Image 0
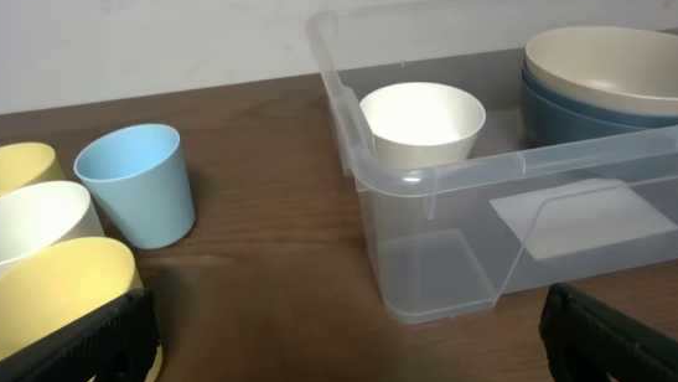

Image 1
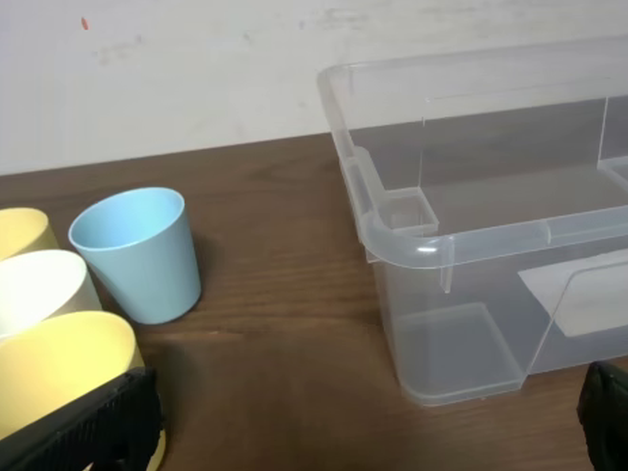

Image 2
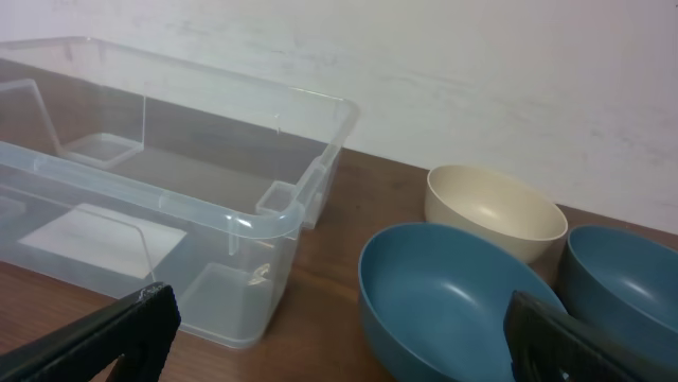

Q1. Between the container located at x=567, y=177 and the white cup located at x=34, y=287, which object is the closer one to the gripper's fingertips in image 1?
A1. white cup

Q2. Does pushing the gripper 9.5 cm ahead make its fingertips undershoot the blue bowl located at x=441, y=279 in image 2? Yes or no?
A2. yes

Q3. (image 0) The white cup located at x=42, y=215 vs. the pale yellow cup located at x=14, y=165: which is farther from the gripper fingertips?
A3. pale yellow cup

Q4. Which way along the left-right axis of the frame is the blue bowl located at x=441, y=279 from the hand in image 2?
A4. right

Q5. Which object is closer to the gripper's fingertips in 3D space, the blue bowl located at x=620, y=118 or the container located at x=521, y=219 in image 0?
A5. container

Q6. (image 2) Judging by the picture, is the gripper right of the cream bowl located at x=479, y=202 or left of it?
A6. left

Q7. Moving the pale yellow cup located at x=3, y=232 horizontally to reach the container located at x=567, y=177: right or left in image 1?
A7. right

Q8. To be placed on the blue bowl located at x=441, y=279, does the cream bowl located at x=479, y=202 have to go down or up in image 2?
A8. down

